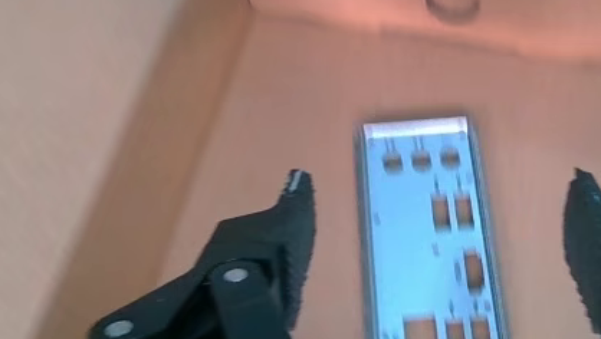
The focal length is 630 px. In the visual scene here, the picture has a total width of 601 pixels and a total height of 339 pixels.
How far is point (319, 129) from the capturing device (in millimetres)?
327

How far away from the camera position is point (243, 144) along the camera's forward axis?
330mm

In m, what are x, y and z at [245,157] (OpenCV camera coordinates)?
(-0.026, -0.006, 0.327)

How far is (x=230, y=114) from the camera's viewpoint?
13.38 inches

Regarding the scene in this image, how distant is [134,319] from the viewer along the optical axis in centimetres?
11.4

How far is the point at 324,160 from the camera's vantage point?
319 millimetres

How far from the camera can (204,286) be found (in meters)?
0.124

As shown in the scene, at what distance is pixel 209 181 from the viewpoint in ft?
1.062

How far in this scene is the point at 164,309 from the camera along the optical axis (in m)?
0.116

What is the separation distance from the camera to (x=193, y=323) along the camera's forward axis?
11.8 cm
